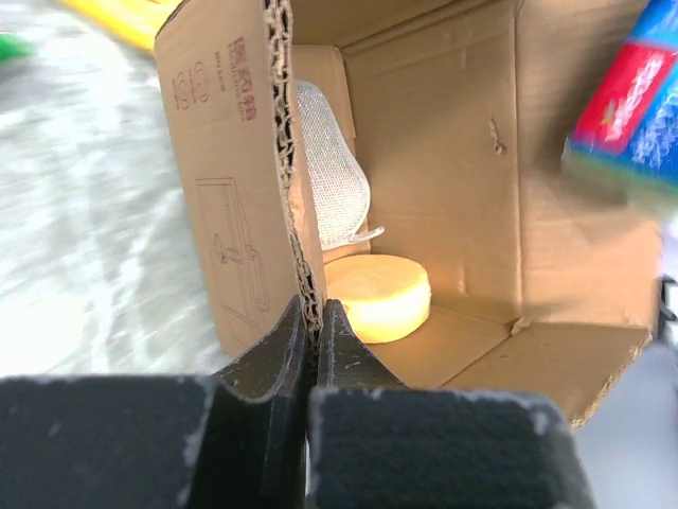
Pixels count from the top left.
**Question:** Work out how far the box @ x=445, y=159 is from the camera's viewpoint.
**Answer:** 33.5 centimeters

**Question:** Distance of the round yellow sponge @ x=378, y=297 from the lens?
**Answer:** 33.5 centimeters

**Question:** Estimate the distance from the camera to the point at x=68, y=291.
**Answer:** 33.3 centimeters

**Question:** Give me the range from the camera to the point at x=406, y=74.
**Answer:** 33.4 centimeters

**Question:** Between the point at x=479, y=31 and the point at x=391, y=44, which is further from where the shot was taken?
**Answer:** the point at x=391, y=44

